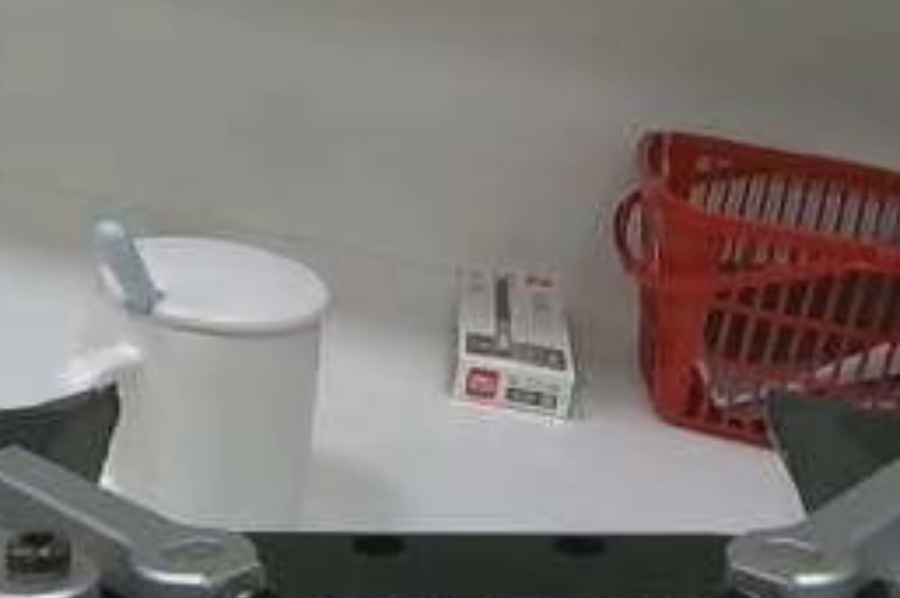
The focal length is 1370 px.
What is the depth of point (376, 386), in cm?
66.5
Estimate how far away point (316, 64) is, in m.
0.834
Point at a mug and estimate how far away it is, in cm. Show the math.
Position in the image: (204, 354)
Edge pixels: (74, 359), (312, 399)
Size in pixels = √((312 - 74)² + (399 - 359)²) = 241 px
Actual size ≈ 8.7 cm
Distance = focal length × actual size / size in pixels = 1370 × 8.7 / 241 = 49.5 cm
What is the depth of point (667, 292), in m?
0.658
